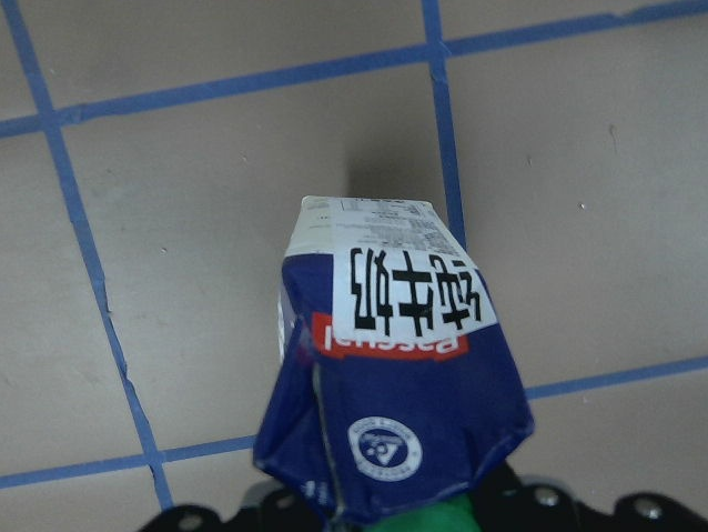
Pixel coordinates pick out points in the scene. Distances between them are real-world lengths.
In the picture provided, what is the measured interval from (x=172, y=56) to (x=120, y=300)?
16.3 centimetres

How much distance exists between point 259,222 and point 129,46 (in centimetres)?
13.1

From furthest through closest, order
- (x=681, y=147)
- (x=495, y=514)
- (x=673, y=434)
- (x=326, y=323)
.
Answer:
1. (x=673, y=434)
2. (x=681, y=147)
3. (x=326, y=323)
4. (x=495, y=514)

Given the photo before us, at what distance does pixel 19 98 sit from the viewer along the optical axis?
1.039 feet

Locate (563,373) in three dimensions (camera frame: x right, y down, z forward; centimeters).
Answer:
(15.4, 7.9, 38.0)

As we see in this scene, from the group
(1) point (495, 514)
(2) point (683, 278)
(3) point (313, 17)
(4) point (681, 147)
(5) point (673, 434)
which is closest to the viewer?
(1) point (495, 514)

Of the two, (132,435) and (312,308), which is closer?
(312,308)

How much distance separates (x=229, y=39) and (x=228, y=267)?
0.14 m

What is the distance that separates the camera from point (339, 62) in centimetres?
31.9

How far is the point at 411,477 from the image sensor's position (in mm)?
114

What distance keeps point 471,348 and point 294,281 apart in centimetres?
5.9

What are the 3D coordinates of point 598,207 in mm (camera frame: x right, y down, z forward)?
(166, -40, 350)

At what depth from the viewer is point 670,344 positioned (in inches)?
14.89

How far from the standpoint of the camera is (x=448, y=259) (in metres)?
0.18

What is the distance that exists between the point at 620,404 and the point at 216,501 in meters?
0.32

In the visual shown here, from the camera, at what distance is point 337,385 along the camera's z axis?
13.1cm

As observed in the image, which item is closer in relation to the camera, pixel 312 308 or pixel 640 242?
pixel 312 308

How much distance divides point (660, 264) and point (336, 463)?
335mm

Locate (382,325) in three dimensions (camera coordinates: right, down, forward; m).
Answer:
(0.008, 0.018, 0.153)

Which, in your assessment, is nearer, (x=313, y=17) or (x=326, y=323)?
(x=326, y=323)

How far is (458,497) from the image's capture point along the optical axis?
4.59 inches

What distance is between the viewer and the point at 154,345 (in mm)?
361

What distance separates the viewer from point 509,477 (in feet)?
0.40
